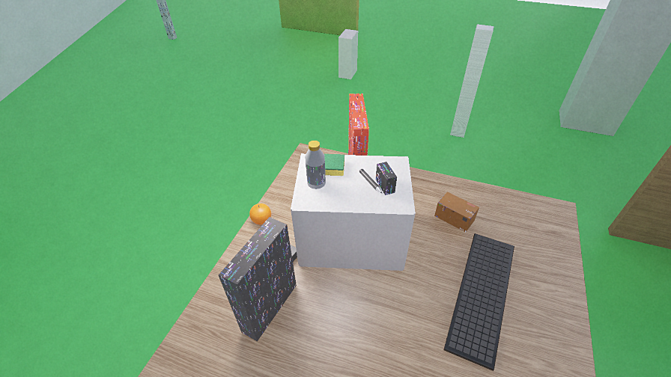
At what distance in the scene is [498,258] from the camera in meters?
1.23

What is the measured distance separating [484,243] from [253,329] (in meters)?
0.78

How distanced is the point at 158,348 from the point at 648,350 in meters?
1.93

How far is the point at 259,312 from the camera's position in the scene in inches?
39.64

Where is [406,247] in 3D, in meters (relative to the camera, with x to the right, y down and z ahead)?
(0.209, 0.174, 1.131)

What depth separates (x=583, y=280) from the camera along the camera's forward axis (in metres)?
1.19

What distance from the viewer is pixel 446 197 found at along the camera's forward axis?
4.427 ft

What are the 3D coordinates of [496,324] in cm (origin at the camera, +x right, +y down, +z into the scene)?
(44.8, 37.9, 106.8)

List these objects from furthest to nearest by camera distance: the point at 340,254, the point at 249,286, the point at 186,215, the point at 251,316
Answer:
the point at 186,215 → the point at 340,254 → the point at 251,316 → the point at 249,286

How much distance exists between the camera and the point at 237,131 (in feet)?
9.23

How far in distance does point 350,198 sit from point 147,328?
126.6 centimetres

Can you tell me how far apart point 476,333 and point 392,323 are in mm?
230

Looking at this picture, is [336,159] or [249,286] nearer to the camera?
[249,286]

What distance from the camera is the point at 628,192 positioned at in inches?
91.18

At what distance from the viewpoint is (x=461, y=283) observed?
45.88 inches

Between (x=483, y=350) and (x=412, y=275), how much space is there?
11.29 inches

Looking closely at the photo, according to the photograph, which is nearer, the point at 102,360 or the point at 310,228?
the point at 310,228

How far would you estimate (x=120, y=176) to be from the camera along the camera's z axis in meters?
2.48

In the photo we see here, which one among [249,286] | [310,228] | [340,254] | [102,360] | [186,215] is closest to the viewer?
[249,286]

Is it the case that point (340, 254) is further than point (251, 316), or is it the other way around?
point (340, 254)

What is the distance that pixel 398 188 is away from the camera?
1.10m

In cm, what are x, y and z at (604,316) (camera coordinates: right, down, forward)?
(123.0, 58.7, 175.0)

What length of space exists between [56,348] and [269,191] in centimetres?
120.0
